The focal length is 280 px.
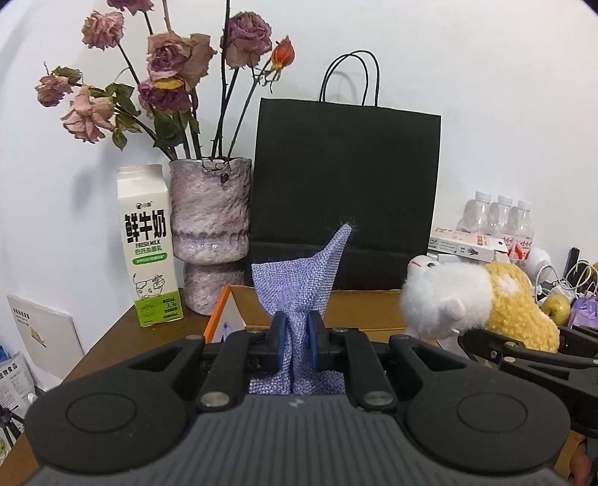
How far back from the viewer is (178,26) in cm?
37.2

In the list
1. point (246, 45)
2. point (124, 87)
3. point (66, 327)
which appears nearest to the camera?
point (246, 45)

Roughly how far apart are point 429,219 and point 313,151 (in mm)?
184

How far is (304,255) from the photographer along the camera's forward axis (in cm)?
38.5

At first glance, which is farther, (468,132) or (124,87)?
(468,132)

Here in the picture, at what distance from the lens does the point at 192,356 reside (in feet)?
0.26

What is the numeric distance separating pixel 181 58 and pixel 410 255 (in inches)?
14.97

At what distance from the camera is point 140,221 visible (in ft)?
1.08

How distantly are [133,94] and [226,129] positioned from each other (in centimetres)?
18.5

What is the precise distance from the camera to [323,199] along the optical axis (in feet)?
1.20

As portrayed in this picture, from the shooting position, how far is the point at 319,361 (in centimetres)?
9.3

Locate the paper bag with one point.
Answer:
[344,194]

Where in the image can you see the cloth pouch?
(295, 295)

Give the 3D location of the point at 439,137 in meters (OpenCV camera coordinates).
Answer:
(0.190, -0.150, 0.317)

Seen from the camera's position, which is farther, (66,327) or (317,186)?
(66,327)

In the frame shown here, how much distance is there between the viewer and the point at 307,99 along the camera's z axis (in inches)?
16.57

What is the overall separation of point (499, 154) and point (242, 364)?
0.59 meters

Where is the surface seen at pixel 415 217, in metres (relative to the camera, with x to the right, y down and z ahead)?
(0.161, -0.043, 0.357)

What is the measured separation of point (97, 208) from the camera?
0.49m
